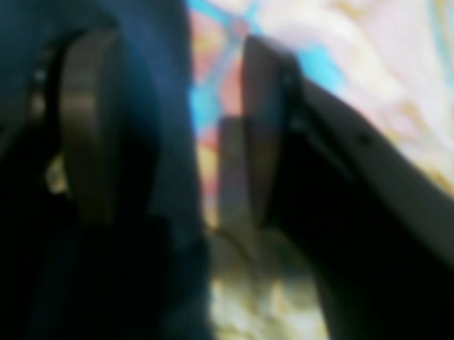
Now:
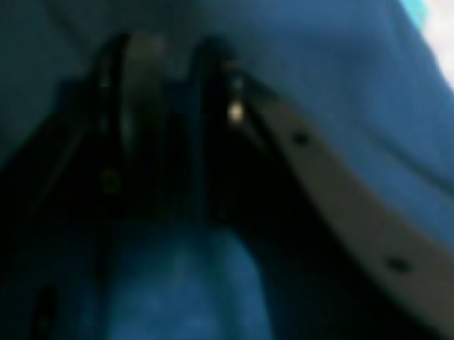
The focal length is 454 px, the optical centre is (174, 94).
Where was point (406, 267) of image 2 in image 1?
on the gripper
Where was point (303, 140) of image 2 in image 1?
on the gripper
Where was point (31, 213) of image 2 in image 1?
on the gripper
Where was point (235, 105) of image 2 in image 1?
on the gripper
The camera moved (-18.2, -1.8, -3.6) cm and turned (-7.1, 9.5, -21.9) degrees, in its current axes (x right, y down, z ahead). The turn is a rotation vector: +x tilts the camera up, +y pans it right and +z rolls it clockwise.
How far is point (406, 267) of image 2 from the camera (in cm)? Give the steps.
Match in image 1: it moves with the camera, so can't triangulate
Estimated depth ≈ 5.4 cm
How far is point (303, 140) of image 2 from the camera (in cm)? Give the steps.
Match in image 1: it moves with the camera, so can't triangulate
Estimated depth ≈ 8.1 cm
